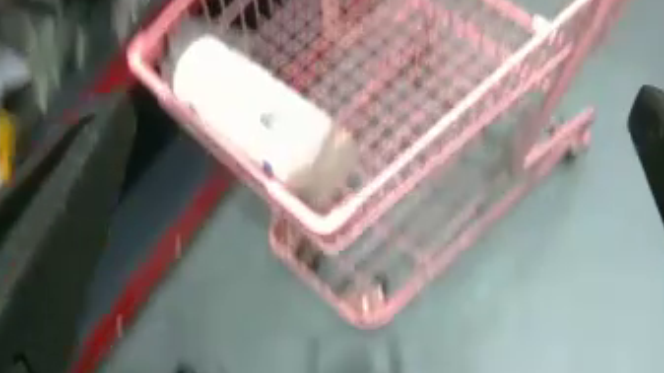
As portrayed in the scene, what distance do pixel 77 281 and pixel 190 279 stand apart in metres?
1.245

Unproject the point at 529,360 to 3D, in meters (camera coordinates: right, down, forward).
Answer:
(0.348, 0.309, 1.196)

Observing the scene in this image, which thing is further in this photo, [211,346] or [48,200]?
[211,346]

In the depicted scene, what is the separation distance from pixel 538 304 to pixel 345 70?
23.58 inches

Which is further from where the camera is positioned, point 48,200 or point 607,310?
point 607,310

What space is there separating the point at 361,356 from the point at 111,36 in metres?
0.710

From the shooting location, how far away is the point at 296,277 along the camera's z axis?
4.218 ft

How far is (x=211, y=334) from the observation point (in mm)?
1268

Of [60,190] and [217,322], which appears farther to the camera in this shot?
[217,322]

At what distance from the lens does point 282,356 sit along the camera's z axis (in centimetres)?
123.8

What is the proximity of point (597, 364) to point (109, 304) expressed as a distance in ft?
2.925

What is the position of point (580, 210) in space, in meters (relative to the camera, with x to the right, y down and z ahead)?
(0.477, 0.045, 1.275)

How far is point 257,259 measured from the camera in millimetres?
1307

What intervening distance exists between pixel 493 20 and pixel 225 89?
0.902 m

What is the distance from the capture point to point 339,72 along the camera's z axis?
136.5cm

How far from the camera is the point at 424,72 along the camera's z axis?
53.19 inches

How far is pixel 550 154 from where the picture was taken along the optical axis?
4.033ft

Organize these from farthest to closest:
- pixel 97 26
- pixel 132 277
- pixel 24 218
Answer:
1. pixel 132 277
2. pixel 97 26
3. pixel 24 218

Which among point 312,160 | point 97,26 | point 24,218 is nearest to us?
point 24,218

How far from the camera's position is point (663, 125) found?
11.3 centimetres

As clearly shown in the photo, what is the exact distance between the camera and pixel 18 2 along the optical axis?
991 mm

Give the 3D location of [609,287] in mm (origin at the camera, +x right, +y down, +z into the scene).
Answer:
(507, 184, 1221)

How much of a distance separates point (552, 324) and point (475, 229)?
21.5 centimetres
